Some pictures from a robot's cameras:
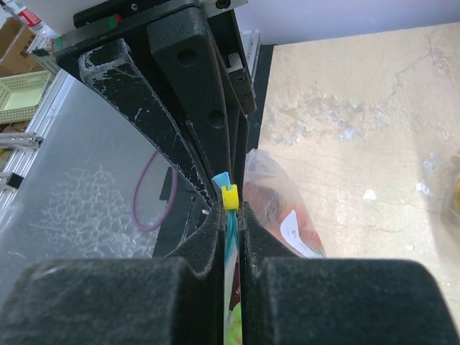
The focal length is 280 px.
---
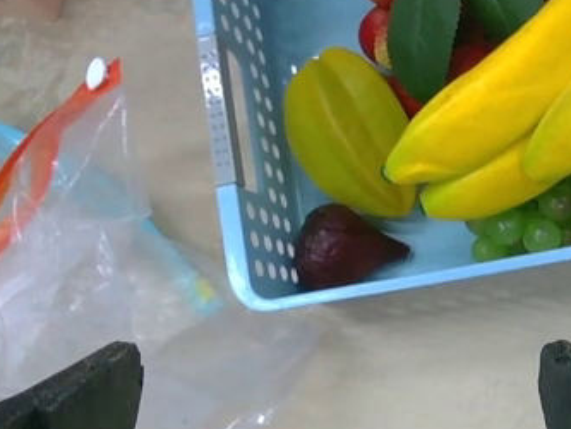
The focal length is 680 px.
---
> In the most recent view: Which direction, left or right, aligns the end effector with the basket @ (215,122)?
left
